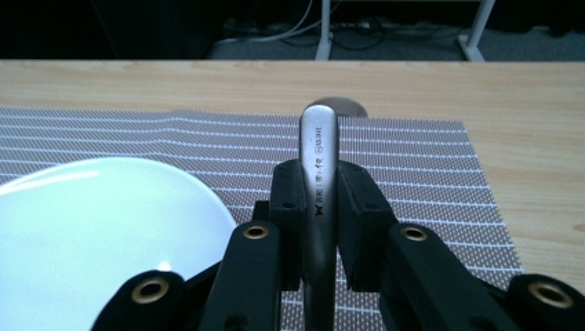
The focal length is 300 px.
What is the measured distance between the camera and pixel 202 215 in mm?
161

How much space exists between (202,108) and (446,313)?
9.43 inches

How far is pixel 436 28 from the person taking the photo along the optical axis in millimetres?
1665

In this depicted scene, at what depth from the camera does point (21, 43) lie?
1.102 metres

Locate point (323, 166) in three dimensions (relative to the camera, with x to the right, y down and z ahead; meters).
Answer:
(0.010, 0.000, 0.091)

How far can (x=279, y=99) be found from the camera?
0.254 meters

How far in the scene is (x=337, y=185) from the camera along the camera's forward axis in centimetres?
9.2

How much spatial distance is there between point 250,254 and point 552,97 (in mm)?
282

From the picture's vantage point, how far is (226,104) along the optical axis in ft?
0.835

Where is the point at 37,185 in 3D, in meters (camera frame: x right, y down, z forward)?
(-0.156, 0.012, 0.182)

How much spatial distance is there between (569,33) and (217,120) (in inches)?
81.39

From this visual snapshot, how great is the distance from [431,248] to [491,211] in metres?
0.132

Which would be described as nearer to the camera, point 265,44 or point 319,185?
point 319,185

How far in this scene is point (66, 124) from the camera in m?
0.249

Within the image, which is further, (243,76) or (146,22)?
(146,22)

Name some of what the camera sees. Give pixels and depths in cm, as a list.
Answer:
- metal utensil (318, 138): 9.2 cm

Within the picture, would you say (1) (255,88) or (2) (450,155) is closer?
(2) (450,155)

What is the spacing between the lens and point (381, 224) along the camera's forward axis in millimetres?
73
